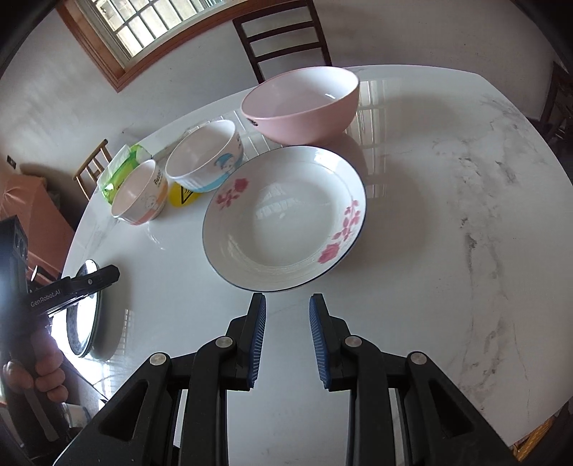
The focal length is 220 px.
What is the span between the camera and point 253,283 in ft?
0.620

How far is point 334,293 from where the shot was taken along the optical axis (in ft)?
0.611

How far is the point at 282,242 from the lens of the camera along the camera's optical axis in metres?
0.225

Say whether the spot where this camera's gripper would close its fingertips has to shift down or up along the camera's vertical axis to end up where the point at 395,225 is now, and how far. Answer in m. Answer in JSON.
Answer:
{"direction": "up", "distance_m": 0.054}

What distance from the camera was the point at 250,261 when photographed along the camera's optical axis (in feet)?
0.746

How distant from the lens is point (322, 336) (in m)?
0.082

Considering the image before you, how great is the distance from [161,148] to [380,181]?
0.509 metres

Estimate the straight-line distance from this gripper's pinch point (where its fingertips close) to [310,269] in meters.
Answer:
0.065

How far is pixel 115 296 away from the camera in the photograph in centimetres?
27.9

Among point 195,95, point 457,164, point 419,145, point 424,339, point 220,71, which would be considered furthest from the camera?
point 195,95

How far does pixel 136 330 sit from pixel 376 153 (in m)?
0.394

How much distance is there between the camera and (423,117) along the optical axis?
247 mm

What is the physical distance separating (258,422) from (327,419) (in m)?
0.063

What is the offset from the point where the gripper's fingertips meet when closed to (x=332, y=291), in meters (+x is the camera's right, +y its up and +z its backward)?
(0.040, -0.006, -0.059)

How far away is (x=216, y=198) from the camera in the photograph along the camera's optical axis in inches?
9.71

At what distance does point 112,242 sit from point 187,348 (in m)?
0.313

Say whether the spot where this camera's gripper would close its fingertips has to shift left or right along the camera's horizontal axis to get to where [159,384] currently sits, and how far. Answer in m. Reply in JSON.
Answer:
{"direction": "left", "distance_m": 0.042}

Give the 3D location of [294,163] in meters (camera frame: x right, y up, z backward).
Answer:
(0.011, 0.094, -0.248)

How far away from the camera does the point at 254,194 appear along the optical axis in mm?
260

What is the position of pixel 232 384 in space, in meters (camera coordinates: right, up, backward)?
(-0.018, -0.049, -0.063)

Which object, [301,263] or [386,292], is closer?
[386,292]

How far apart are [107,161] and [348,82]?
149.9cm

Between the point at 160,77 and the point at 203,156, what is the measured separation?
1007 mm

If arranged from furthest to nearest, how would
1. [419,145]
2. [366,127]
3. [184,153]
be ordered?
[184,153] > [366,127] > [419,145]

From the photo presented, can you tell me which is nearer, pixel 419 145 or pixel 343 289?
pixel 343 289

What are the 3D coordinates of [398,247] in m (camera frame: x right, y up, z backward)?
(0.105, -0.003, -0.185)

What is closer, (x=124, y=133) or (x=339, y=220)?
(x=339, y=220)
